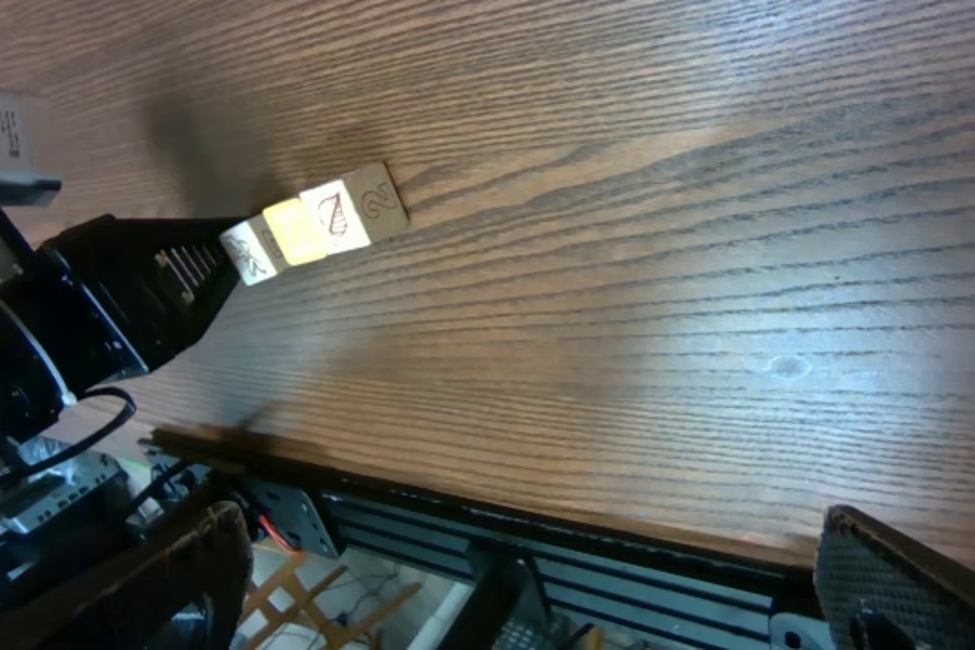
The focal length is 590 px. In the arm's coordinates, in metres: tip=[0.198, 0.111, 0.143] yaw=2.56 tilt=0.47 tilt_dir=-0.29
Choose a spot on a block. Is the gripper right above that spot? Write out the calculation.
Block: pixel (250, 239)
Spot straight below the gripper: (720, 215)
Offset right in the picture: about -0.219 m
Offset up in the picture: about -0.042 m
Picture right, in the arm's axes = (cos(yaw), sin(yaw)) = (cos(2.56), sin(2.56)) = (-0.836, 0.549)
Picture up, in the arm's axes = (-sin(yaw), cos(yaw)) = (-0.549, -0.836)
Move = offset right * picture right + offset up * picture up = -0.219 * (-0.836, 0.549) + (-0.042) * (-0.549, -0.836) = (0.206, -0.085) m
Goal = tip + move = (0.198, 0.111) + (0.206, -0.085) = (0.404, 0.026) m
Length of the move = sqrt(0.206^2 + (-0.085)^2) = 0.223 m
Lined up (within 0.02 m)? 0.223 >= 0.02, so no
